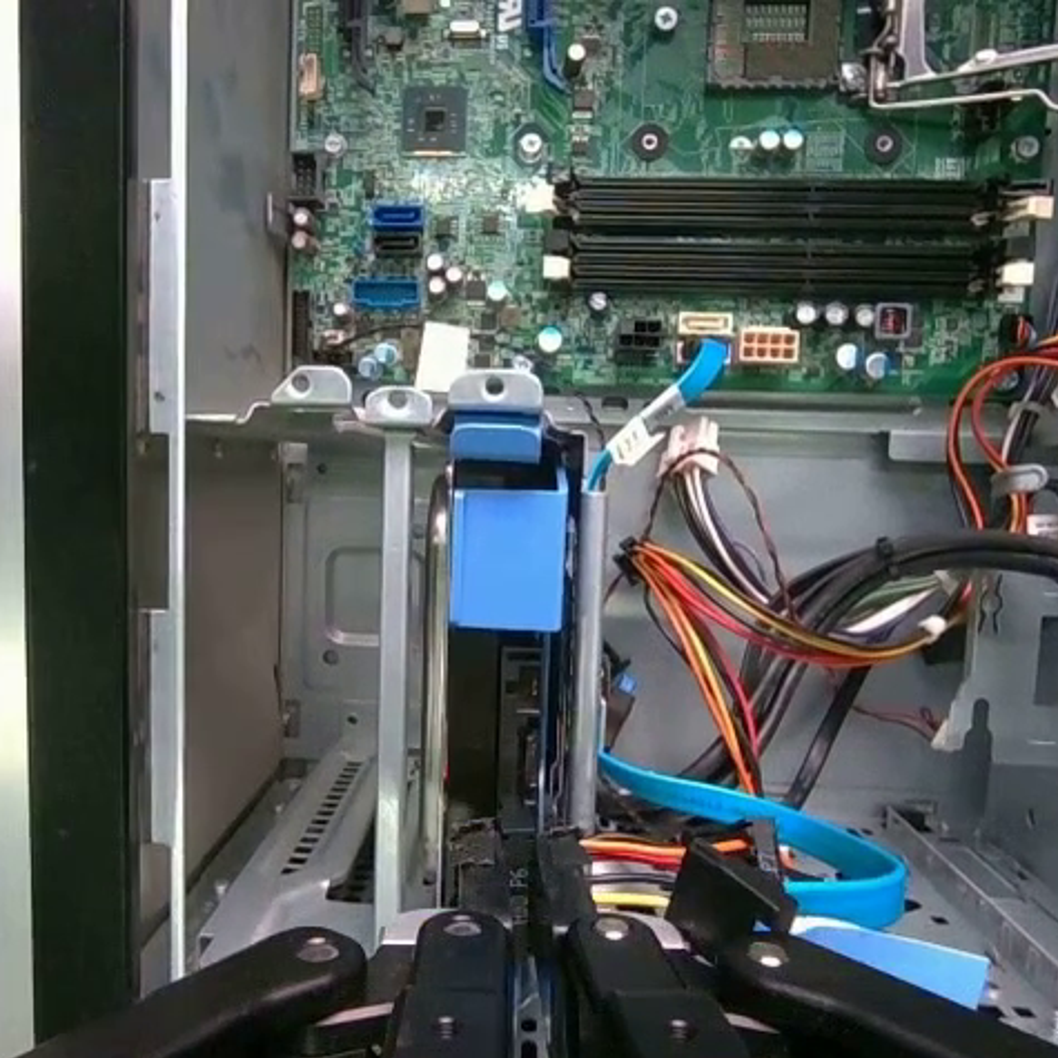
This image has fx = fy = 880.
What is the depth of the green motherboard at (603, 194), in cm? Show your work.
Actual size ≈ 22.7 cm
Edge pixels: (295, 191), (996, 200)
Size in pixels = √((996 - 295)² + (200 - 191)²) = 701 px
Distance = focal length × actual size / size in pixels = 880 × 22.7 / 701 = 28.5 cm
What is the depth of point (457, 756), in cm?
17.5
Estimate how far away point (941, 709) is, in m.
0.315
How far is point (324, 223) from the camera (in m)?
0.304
